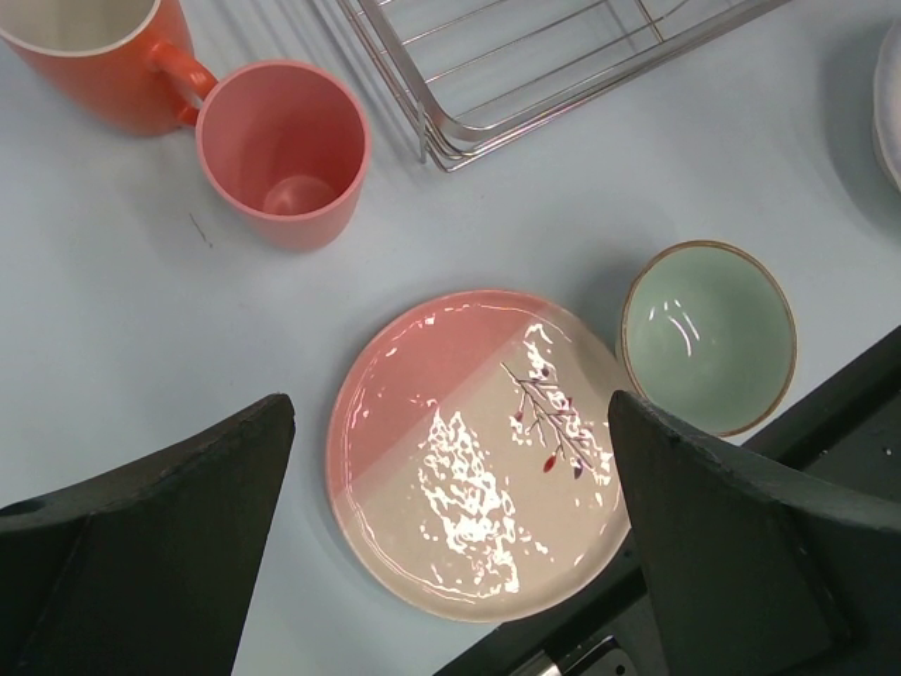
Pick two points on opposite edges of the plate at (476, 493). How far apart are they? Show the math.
Real span ≈ 20.6 cm
Edge pixels: (477, 292), (477, 621)
Span in the image = 621 − 292 = 329 px
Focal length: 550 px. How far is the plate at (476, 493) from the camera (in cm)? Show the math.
Depth = focal length × real span / span in the image = 550 × 20.6 / 329 = 34.4 cm
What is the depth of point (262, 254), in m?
0.34
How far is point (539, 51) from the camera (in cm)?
39.4
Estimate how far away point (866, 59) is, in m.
0.45
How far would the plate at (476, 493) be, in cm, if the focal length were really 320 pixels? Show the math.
Depth = focal length × real span / span in the image = 320 × 20.6 / 329 = 20.0 cm
